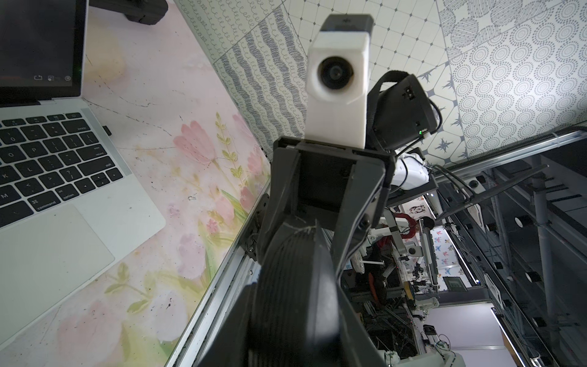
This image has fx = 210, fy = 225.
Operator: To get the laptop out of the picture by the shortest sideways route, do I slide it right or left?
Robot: Left
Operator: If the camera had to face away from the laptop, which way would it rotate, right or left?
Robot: Right
